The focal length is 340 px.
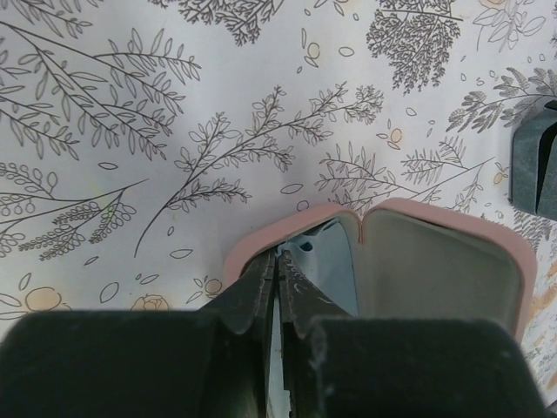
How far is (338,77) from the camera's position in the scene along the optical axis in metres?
0.147

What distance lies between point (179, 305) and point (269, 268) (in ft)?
0.183

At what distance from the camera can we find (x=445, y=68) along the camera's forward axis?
174mm

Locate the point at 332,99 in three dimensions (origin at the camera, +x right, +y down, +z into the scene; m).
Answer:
(0.023, -0.049, 0.149)

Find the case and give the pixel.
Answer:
(435, 261)

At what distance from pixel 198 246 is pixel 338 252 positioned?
71mm

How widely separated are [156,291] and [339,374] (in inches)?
4.96

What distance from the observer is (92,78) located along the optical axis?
4.18 inches

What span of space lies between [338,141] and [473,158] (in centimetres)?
10.7

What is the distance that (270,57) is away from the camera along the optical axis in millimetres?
130

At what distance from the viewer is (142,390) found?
0.029 metres

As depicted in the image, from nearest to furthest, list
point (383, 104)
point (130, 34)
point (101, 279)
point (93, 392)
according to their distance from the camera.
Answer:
point (93, 392), point (130, 34), point (101, 279), point (383, 104)

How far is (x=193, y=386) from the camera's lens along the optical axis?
0.029 m

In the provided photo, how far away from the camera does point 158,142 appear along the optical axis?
4.79 inches

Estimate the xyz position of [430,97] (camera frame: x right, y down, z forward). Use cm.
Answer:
(7.9, -6.0, 17.6)

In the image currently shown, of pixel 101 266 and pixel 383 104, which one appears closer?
pixel 101 266

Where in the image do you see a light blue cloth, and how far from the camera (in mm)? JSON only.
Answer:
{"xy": [335, 261], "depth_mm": 173}

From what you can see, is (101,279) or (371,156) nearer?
(101,279)

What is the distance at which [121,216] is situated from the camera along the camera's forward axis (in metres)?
0.124
